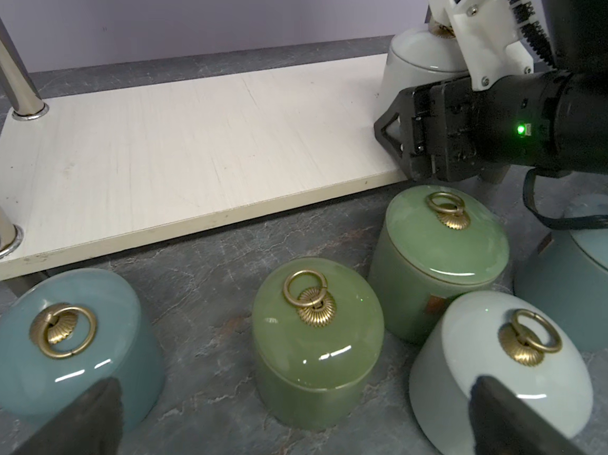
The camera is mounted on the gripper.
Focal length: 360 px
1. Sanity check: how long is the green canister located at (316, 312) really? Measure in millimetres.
98 millimetres
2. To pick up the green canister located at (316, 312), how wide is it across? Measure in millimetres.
68 millimetres
